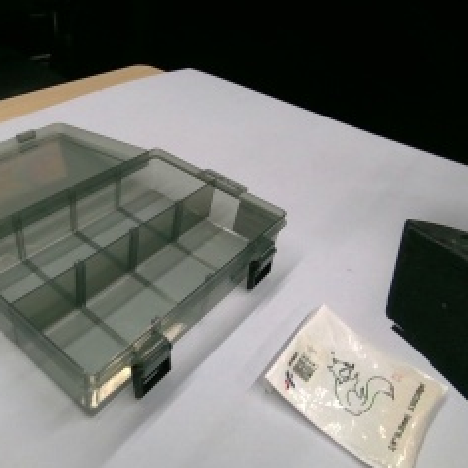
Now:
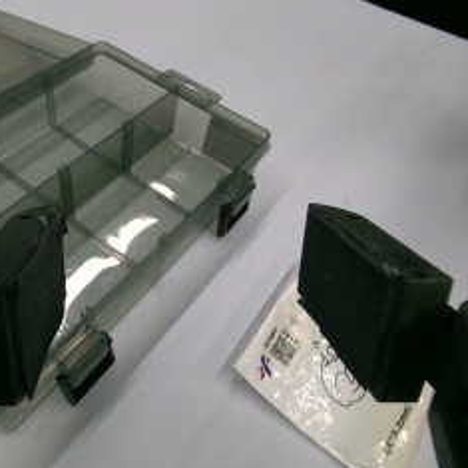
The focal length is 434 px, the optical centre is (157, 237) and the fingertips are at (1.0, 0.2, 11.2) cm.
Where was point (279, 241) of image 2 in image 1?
[297, 296]
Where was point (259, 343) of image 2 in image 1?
[283, 362]
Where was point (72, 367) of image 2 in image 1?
[144, 359]
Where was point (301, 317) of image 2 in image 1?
[317, 348]
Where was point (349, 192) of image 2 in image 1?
[353, 263]
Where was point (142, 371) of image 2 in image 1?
[191, 381]
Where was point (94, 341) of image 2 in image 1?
[159, 343]
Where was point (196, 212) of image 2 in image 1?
[232, 261]
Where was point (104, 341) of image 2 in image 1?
[166, 346]
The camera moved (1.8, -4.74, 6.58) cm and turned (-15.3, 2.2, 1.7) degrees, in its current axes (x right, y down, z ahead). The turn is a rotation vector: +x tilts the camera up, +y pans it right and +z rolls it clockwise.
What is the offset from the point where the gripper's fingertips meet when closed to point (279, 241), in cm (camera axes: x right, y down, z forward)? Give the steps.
In image 1: (297, 296)
Lens distortion: small
Corrected for the turn = (297, 296) rotated by (15.3, -2.2, -1.7) degrees = (279, 175)
Shift in y = 175 - 241 = -66 px
Pixels from centre = 175 - 237 = -62 px
Depth = (focal length * move down - pixels from centre * move ahead) / shift = (434 * (-4.74) - (-62) * 6.58) / (-66) = (-2057.16 - (-407.96)) / (-66) = -1649.2 / (-66) = 25.0 cm
Right of the camera = (x - centre x) * depth / focal length = (279 - 157) * 25.0 / 434 = 7.0 cm
Down from the camera = (y - centre y) * depth / focal length = (241 - 237) * 25.0 / 434 = 0.2 cm
Offset = (right, down, depth) - fingertips = (7.0, 0.2, 25.0) - (1.0, 0.2, 11.2) = (6.0, 0.0, 13.8) cm
If I closed now, would that point be between the fingertips? no
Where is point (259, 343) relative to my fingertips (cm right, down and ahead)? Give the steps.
In image 1: (283, 362)
Lens distortion: small
Corrected for the turn = (283, 362) rotated by (15.3, -2.2, -1.7) degrees = (262, 239)
Shift in y = 239 - 343 = -104 px
Pixels from centre = 239 - 237 = 2 px
Depth = (focal length * move down - pixels from centre * move ahead) / shift = (434 * (-4.74) - 2 * 6.58) / (-104) = (-2057.16 - 13.16) / (-104) = -2070.32 / (-104) = 19.9 cm
Right of the camera = (x - centre x) * depth / focal length = (259 - 157) * 19.9 / 434 = 4.7 cm
Down from the camera = (y - centre y) * depth / focal length = (343 - 237) * 19.9 / 434 = 4.9 cm
Offset = (right, down, depth) - fingertips = (4.7, 4.9, 19.9) - (1.0, 0.2, 11.2) = (3.7, 4.7, 8.7) cm
If I closed now, would that point be between the fingertips? no
